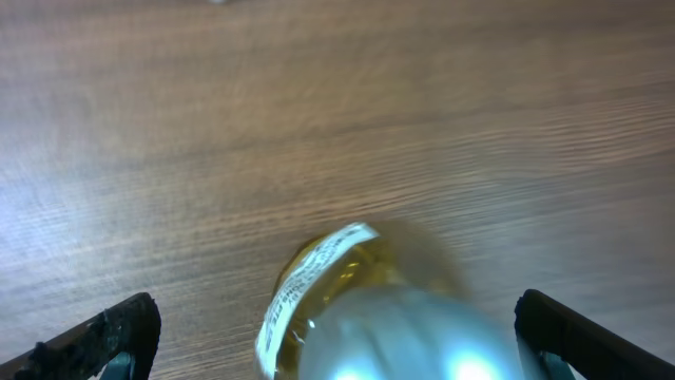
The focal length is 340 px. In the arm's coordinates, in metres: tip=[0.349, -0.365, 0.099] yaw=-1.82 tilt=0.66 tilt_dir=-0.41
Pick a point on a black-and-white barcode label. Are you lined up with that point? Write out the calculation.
Black-and-white barcode label: at (357, 232)
Spot straight below the gripper: (314, 285)
Offset right in the image ≈ 0.025 m
Offset up in the image ≈ 0.030 m
Image right, in the arm's axes = (cos(yaw), sin(yaw)) = (cos(-1.82), sin(-1.82)) = (-0.247, -0.969)
Image up, in the arm's axes = (-sin(yaw), cos(yaw)) = (0.969, -0.247)
Move = offset right * image right + offset up * image up = 0.025 * (-0.247, -0.969) + 0.030 * (0.969, -0.247) = (0.023, -0.032) m
New position = tip + move = (0.349, -0.365) + (0.023, -0.032) = (0.372, -0.397) m
Length of the move = sqrt(0.023^2 + (-0.032)^2) = 0.039 m
Lined up (within 0.02 m)? 0.039 >= 0.02, so no
